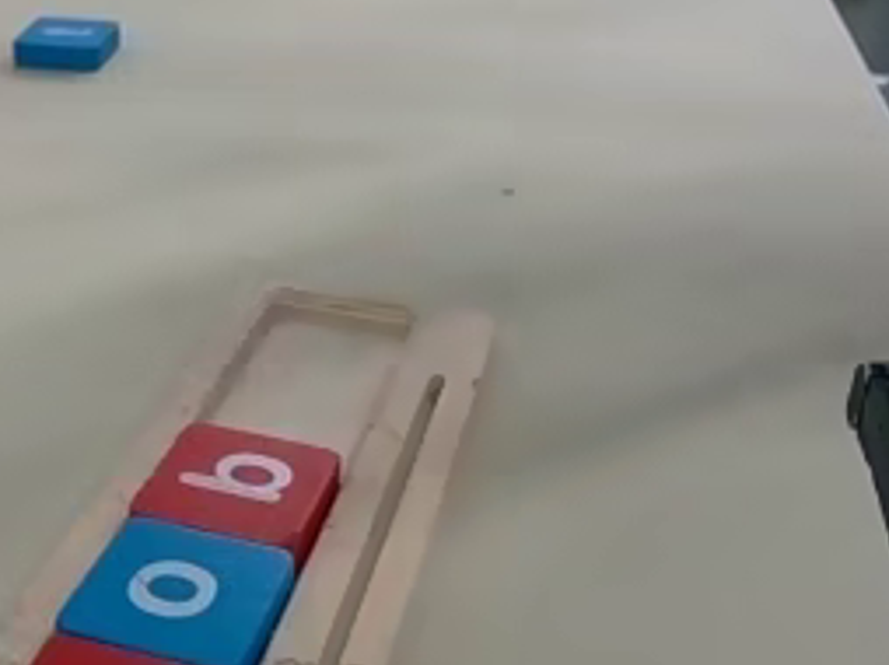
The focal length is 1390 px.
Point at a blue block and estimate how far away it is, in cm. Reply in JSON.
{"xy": [180, 596], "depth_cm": 24.4}
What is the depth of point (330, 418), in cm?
32.4
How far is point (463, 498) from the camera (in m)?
0.298
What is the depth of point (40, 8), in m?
0.601
